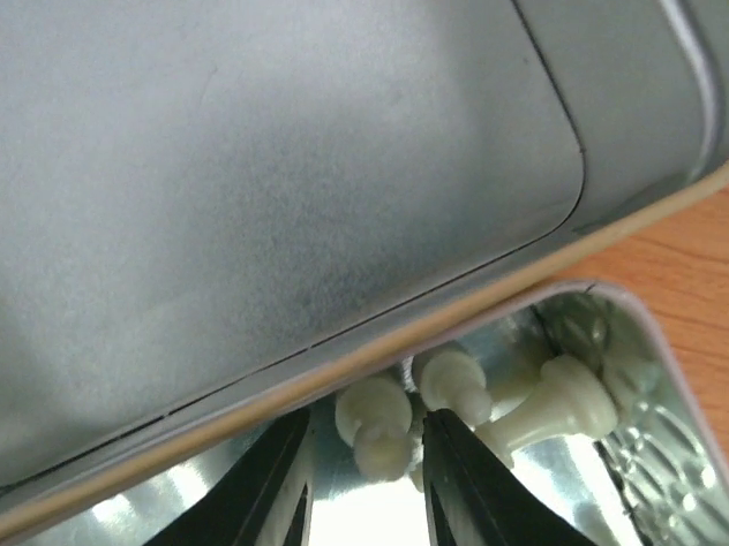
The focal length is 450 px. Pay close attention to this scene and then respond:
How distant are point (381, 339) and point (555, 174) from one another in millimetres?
82

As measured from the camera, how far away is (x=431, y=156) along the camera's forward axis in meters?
0.118

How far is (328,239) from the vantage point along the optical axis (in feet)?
0.381

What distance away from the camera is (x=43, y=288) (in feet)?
0.368

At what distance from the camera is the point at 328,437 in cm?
11.2

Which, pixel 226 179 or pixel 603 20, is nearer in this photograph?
pixel 603 20

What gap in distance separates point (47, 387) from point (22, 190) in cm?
5.0

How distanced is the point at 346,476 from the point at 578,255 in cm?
7.9

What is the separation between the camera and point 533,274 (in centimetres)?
6.5

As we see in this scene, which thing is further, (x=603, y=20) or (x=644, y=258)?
(x=644, y=258)

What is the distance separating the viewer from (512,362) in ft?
0.379

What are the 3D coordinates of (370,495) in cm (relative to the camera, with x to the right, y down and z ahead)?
(0.2, 5.6, 11.2)

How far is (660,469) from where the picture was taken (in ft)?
0.304

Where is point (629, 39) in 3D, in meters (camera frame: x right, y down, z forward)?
(0.052, -0.046, 0.088)

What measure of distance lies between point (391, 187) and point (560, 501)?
92mm

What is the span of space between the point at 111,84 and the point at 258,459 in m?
0.102

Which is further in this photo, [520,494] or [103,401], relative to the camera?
[103,401]

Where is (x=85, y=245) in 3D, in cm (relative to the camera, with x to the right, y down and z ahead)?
(-7.1, -0.7, 11.3)

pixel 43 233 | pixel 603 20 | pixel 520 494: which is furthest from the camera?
pixel 43 233

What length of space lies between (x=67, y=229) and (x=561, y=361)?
12.6 cm

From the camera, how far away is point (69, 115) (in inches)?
4.50

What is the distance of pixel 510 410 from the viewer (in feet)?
0.364

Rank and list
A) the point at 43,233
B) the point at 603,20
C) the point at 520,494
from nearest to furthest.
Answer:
the point at 520,494
the point at 603,20
the point at 43,233
